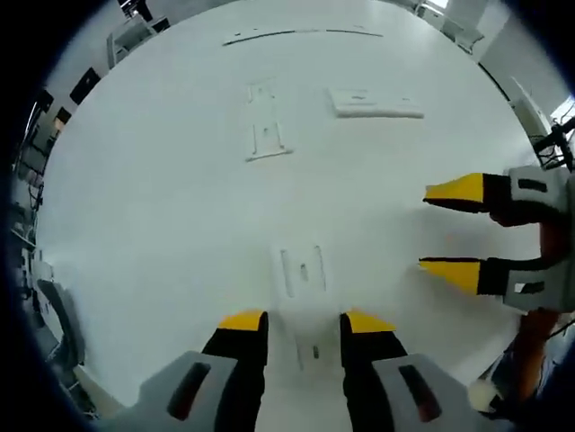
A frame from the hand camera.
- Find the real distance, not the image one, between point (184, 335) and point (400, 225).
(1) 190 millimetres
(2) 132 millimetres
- 1
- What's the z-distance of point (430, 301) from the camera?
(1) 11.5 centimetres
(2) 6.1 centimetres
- 1
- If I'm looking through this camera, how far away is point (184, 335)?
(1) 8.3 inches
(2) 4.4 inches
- 2
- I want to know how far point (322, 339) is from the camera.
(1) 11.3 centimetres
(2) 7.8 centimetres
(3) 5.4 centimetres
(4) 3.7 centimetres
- 1
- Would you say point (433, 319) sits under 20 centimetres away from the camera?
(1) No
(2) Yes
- 2
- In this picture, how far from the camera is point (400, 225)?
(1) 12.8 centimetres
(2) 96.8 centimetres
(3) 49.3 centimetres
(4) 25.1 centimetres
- 1
